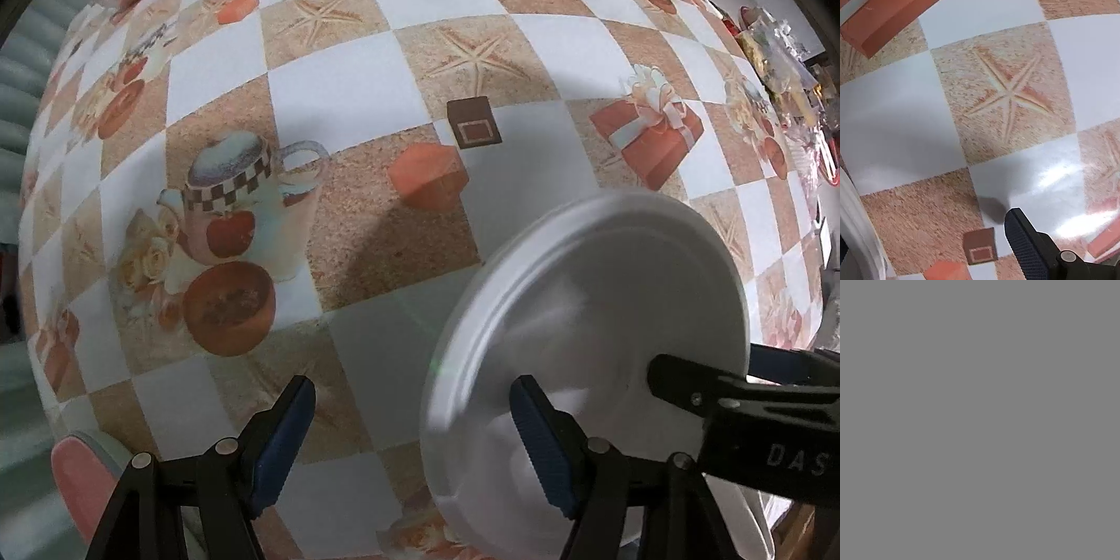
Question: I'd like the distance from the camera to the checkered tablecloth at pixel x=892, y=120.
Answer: about 108 millimetres

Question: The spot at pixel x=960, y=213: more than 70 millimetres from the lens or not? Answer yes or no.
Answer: yes

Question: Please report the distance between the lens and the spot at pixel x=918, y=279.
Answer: about 132 millimetres

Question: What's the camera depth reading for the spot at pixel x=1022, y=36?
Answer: about 107 millimetres

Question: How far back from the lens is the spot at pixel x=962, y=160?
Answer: about 117 millimetres

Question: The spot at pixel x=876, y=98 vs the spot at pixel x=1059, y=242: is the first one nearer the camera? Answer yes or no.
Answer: yes

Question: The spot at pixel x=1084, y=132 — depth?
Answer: about 123 millimetres

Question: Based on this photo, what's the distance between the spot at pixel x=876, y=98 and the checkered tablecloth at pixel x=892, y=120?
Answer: about 15 millimetres

